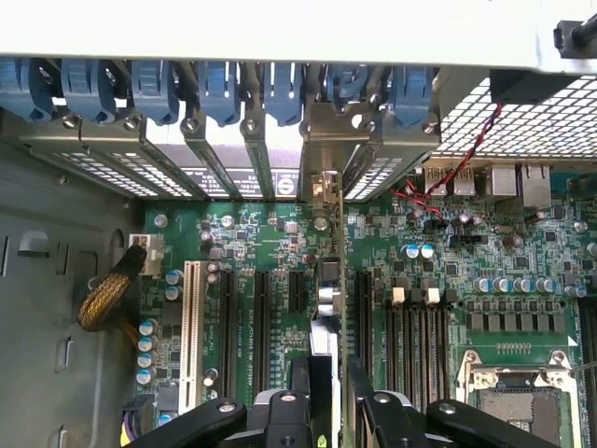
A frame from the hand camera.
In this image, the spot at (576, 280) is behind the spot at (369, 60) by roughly 5.8 inches.
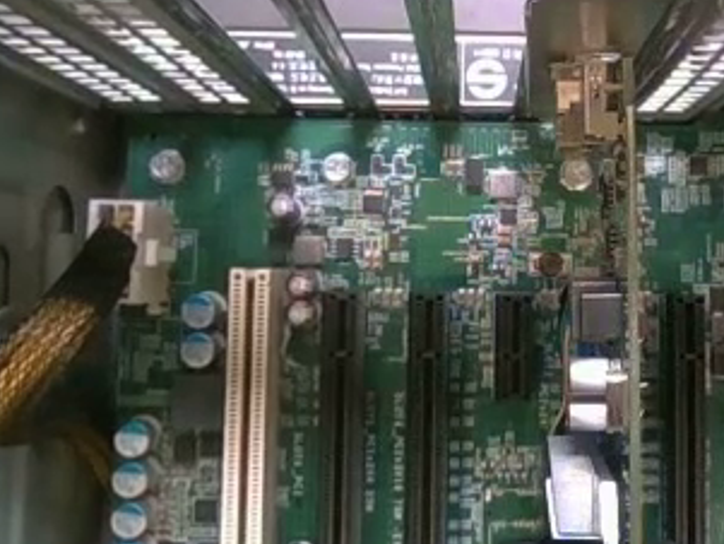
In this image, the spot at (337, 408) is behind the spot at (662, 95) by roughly 1.4 inches.
